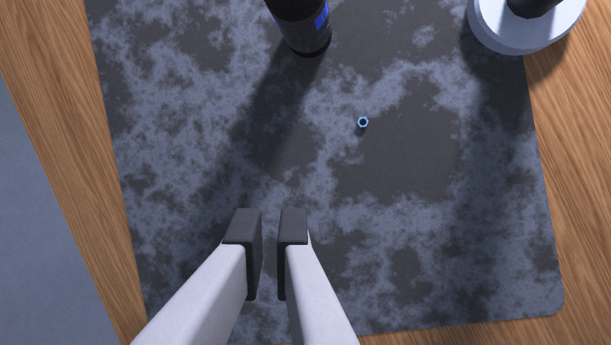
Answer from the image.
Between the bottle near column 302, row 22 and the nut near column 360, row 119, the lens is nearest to the bottle.
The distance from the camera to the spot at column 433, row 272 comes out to 30.4 centimeters.
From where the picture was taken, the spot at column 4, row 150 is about 119.9 centimeters away.
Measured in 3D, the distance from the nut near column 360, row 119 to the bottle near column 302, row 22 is 10.9 centimeters.
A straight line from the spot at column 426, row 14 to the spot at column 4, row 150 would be 156.2 centimeters long.
